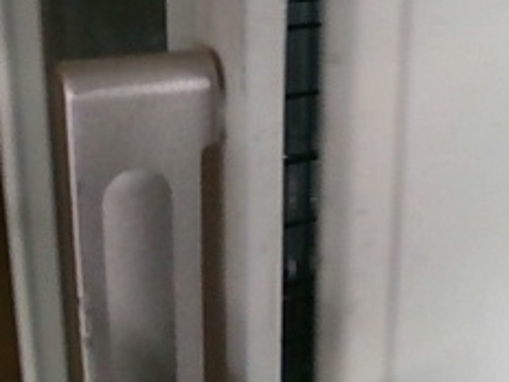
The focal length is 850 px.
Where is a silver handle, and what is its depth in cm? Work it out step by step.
Location: (141, 124)
Endpoints: (69, 266), (200, 266)
Span in pixels = 200 - 69 = 131 px
Actual span ≈ 2.2 cm
Depth = focal length × actual span / span in pixels = 850 × 2.2 / 131 = 14.3 cm
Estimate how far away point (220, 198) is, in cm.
14.6
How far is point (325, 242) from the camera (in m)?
0.147
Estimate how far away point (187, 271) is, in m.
0.146
